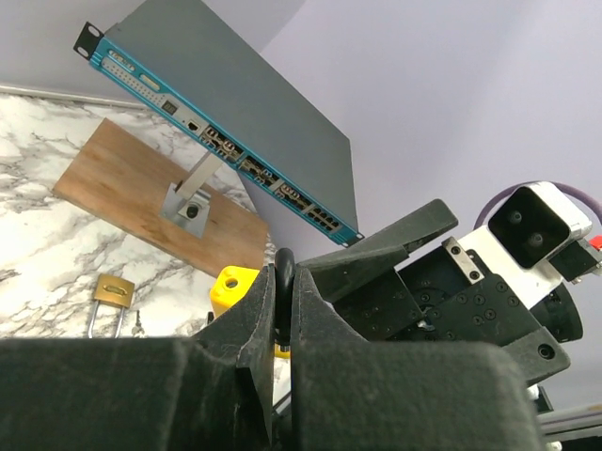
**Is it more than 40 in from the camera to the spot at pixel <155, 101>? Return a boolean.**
False

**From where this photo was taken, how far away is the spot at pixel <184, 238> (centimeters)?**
74.7 cm.

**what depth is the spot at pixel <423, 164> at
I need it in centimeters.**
77.2 cm.

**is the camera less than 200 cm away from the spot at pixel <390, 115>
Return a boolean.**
True

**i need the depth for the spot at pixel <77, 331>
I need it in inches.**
21.0 in.

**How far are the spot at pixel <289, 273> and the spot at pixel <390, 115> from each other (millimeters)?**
732 mm.

